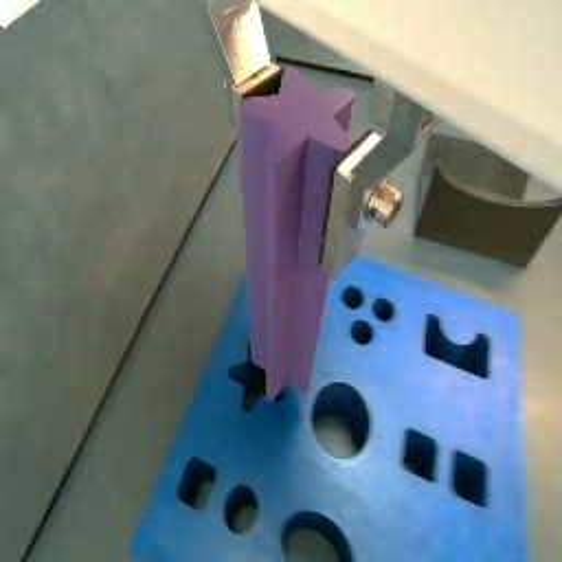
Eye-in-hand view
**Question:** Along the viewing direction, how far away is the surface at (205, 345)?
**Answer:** Roughly 33.6 centimetres.

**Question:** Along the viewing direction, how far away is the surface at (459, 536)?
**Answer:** Roughly 21.4 centimetres.

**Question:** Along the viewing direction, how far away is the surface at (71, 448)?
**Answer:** Roughly 28.2 centimetres.

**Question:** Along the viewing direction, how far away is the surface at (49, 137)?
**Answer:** Roughly 30.2 centimetres.

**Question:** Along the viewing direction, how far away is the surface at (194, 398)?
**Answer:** Roughly 26.0 centimetres.

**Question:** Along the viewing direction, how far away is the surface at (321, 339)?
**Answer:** Roughly 28.0 centimetres.

